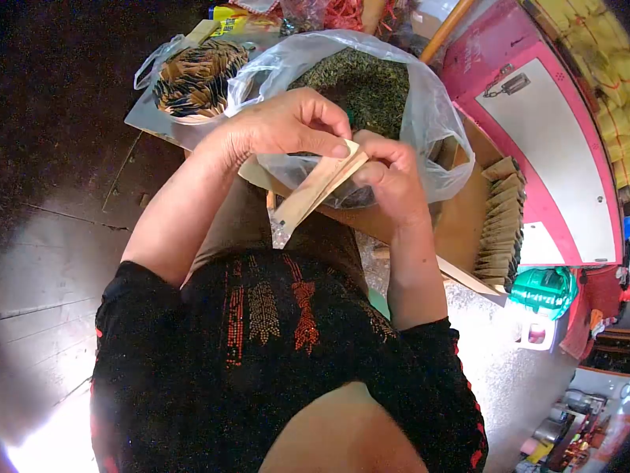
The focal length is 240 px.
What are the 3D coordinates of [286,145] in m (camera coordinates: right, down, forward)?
(-0.024, -0.078, 0.196)

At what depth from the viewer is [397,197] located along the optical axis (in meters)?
0.235

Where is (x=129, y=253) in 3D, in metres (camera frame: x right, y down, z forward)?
(-0.197, 0.018, 0.201)

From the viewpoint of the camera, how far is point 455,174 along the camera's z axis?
0.310m

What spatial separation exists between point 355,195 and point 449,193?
0.154 metres

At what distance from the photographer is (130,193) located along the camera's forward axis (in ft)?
1.511

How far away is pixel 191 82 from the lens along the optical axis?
276 mm

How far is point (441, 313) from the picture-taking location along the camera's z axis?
0.310m

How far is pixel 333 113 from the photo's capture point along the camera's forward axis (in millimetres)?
204

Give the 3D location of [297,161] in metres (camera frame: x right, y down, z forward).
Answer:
(-0.025, -0.107, 0.336)

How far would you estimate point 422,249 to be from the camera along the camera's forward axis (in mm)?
276

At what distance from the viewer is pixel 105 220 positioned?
1.340 ft

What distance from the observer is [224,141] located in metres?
0.189
